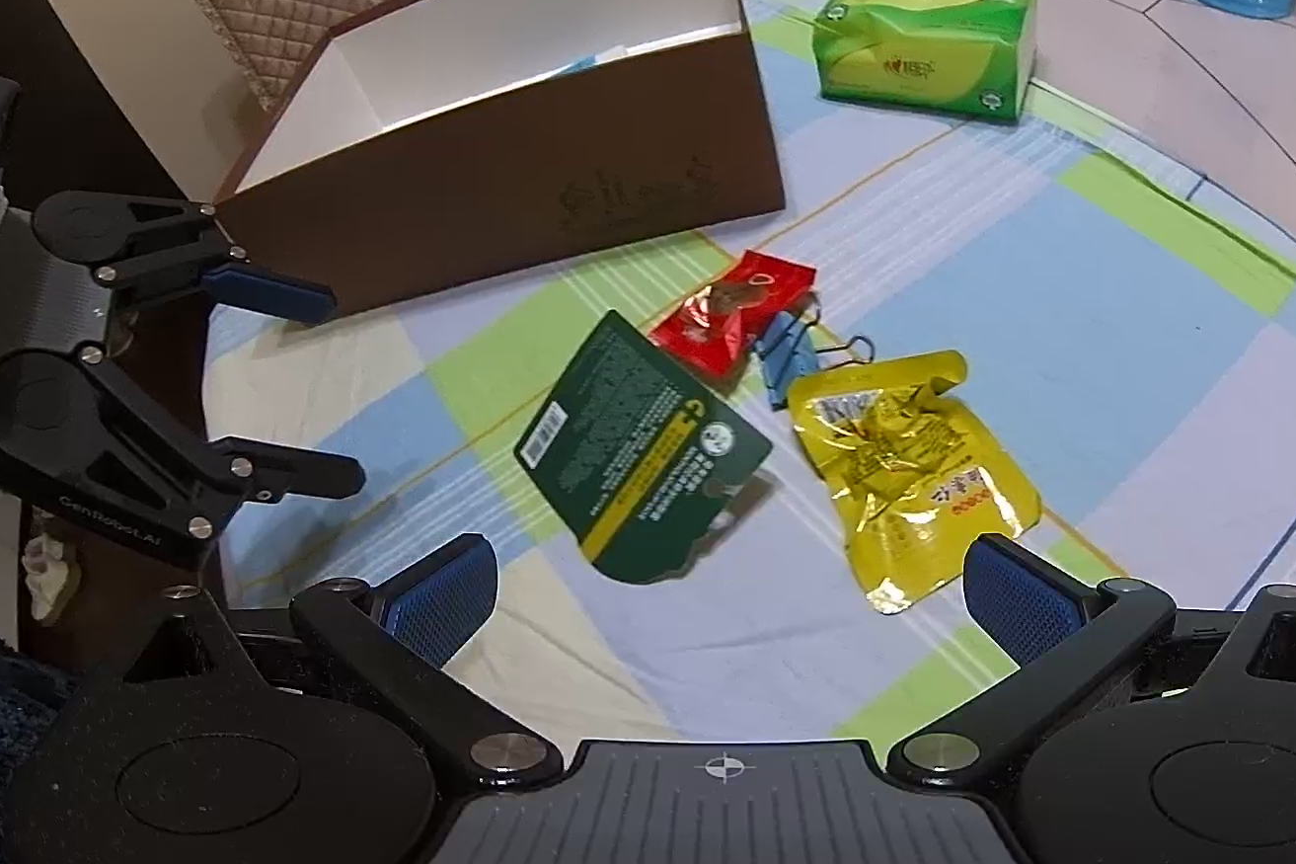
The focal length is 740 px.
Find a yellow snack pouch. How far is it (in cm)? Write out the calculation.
Location: (914, 474)
Endpoints: (834, 503), (981, 423)
Size in pixels = √((981 - 834)² + (503 - 423)²) = 167 px
Actual size ≈ 7.2 cm
Depth = focal length · actual size / size in pixels = 740 · 7.2 / 167 = 31.9 cm
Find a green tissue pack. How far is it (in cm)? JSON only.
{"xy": [925, 24], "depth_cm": 40.1}
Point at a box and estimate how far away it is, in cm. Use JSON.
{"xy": [569, 96], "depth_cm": 34.5}
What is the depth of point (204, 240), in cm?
23.4
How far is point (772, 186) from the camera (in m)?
0.403
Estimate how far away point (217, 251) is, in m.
0.233
